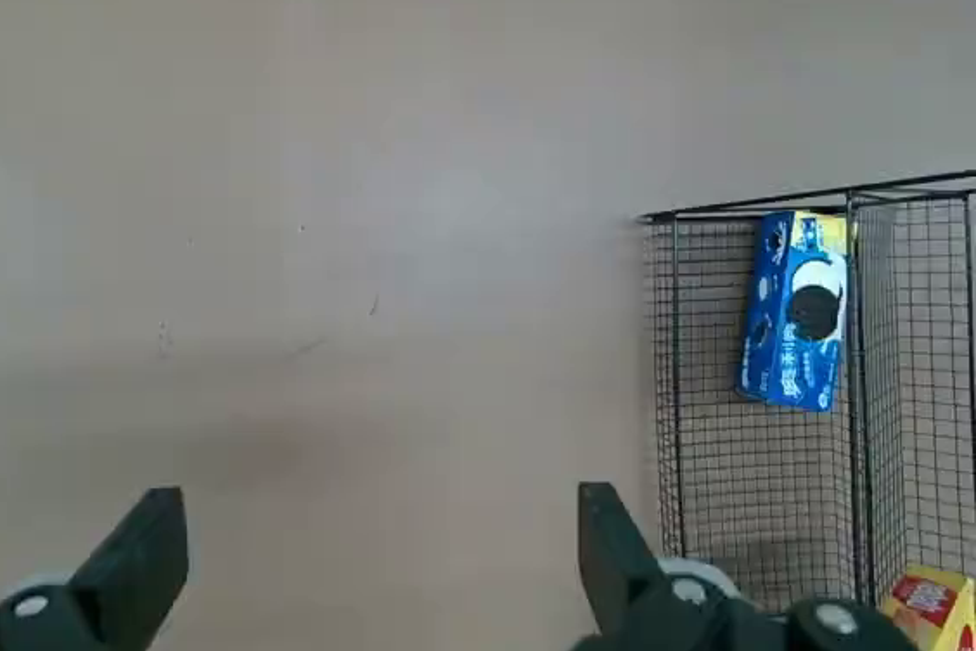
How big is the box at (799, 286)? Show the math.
Physical size ~ 17.1 cm
Edge pixels: (786, 404), (808, 213)
Size in the image = sqrt((808 - 786)**2 + (404 - 213)**2) = 192 px
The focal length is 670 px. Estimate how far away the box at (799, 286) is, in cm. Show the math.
Distance = focal length * physical size / size in the image = 670 * 17.1 / 192 = 59.7 cm
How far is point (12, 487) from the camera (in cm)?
59.5
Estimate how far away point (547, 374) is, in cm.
63.7
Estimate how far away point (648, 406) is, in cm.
64.5
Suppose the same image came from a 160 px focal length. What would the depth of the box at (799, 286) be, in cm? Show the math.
Distance = focal length * physical size / size in the image = 160 * 17.1 / 192 = 14.2 cm
